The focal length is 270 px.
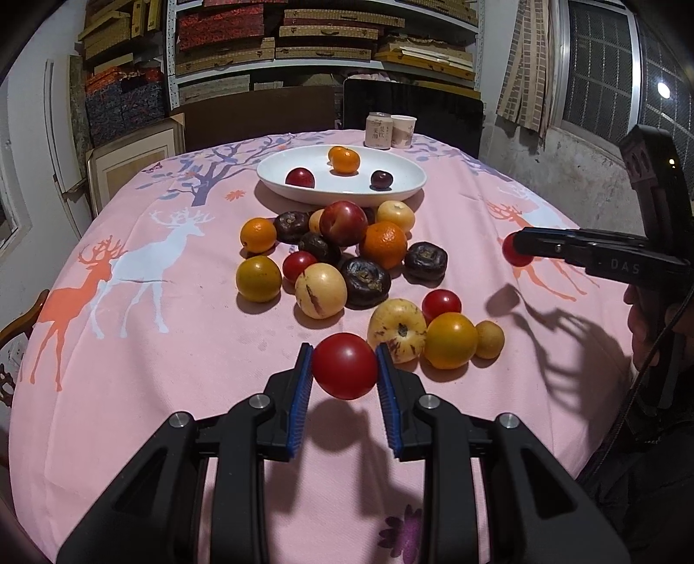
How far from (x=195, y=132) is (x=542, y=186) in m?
2.011

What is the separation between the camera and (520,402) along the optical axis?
13.9 centimetres

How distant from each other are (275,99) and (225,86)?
11.68 inches

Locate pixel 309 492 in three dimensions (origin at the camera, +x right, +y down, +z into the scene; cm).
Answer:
(-1.7, 10.7, 10.7)

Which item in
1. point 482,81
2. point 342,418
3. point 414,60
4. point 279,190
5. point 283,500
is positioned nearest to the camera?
point 283,500

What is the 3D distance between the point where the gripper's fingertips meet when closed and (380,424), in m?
0.052

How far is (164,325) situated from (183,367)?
48mm

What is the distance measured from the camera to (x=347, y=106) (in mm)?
1184

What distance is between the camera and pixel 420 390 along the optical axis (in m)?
0.083

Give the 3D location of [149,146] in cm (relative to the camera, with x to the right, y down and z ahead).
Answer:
(-100.4, -72.2, 96.7)

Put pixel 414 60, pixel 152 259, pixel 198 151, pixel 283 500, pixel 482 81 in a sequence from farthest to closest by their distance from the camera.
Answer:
pixel 482 81 > pixel 414 60 > pixel 198 151 > pixel 152 259 > pixel 283 500

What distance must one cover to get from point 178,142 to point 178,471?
1.491 metres

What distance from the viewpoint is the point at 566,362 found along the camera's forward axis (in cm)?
16.2

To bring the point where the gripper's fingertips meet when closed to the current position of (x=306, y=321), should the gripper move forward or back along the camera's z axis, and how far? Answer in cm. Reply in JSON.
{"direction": "forward", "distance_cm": 6.9}

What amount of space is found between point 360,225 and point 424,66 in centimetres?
162.2

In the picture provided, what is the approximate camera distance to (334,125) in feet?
4.268

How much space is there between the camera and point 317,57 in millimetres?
1035

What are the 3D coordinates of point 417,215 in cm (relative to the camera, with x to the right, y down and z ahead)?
(9.6, -9.1, 33.1)

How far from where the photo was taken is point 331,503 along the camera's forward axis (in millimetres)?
102

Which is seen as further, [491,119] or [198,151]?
[491,119]

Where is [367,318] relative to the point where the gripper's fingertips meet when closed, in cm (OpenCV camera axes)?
(1.8, -1.0, 7.1)

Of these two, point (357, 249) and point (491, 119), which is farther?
point (491, 119)

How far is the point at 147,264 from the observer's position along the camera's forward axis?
0.236 metres

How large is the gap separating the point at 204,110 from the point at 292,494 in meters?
1.535

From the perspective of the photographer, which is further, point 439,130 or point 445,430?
point 439,130

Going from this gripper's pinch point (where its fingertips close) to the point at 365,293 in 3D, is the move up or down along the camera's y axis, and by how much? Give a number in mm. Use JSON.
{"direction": "up", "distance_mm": 29}

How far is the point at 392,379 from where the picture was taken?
0.290 feet
